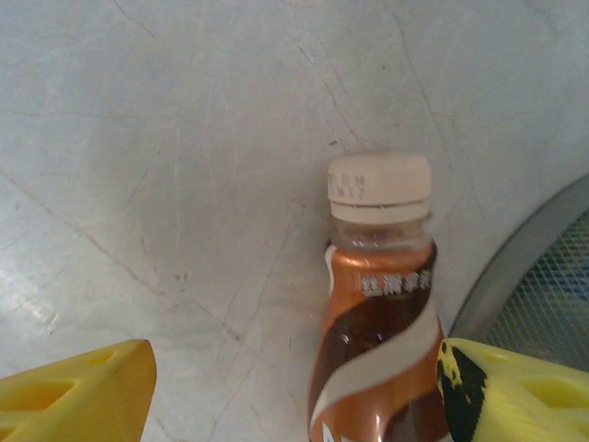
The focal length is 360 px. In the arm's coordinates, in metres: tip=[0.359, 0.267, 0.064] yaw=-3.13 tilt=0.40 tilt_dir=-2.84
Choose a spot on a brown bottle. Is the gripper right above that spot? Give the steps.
Brown bottle: pixel (377, 314)
Where the gripper would land: (247, 278)
Offset right in the image ≈ 0.030 m
Offset up in the image ≈ 0.001 m
Image right, in the arm's axes = (cos(yaw), sin(yaw)) = (cos(-3.13), sin(-3.13)) = (-1.000, -0.012)
Image up, in the arm's axes = (-sin(yaw), cos(yaw)) = (0.012, -1.000)
Move = offset right × image right + offset up × image up = 0.030 × (-1.000, -0.012) + 0.001 × (0.012, -1.000) = (-0.030, -0.001) m
New position = tip + move = (0.359, 0.267) + (-0.030, -0.001) = (0.329, 0.266) m
Distance to move = √((-0.030)² + (-0.001)²) = 0.030 m
Lined up (within 0.02 m)? 0.030 ≥ 0.02, so no
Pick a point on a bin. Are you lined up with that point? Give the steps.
Bin: pixel (543, 277)
Where the gripper would land: (247, 278)
Offset right in the image ≈ 0.125 m
Offset up in the image ≈ -0.012 m
Image right, in the arm's axes = (cos(yaw), sin(yaw)) = (cos(-3.13), sin(-3.13)) = (-1.000, -0.012)
Image up, in the arm's axes = (-sin(yaw), cos(yaw)) = (0.012, -1.000)
Move = offset right × image right + offset up × image up = 0.125 × (-1.000, -0.012) + (-0.012) × (0.012, -1.000) = (-0.125, 0.011) m
New position = tip + move = (0.359, 0.267) + (-0.125, 0.011) = (0.234, 0.278) m
Distance to move = √((-0.125)² + 0.011²) = 0.125 m
Lined up (within 0.02 m)? 0.125 ≥ 0.02, so no
